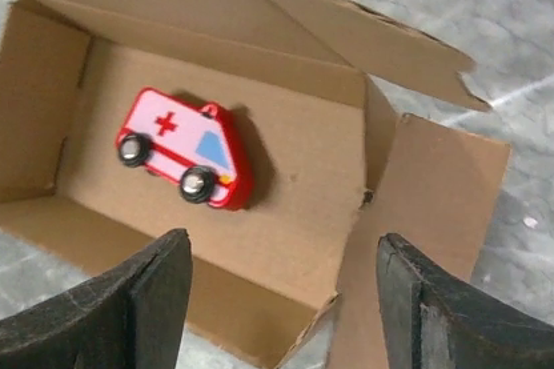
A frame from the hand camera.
Within the frame, could more equal-width items be lined up side by side to the right of the red toy ambulance than to its left?
A. no
B. yes
=> B.
If the robot turned its wrist camera as little as possible so that the red toy ambulance just slipped out of view, would it turn left or right?
A. left
B. right
=> B.
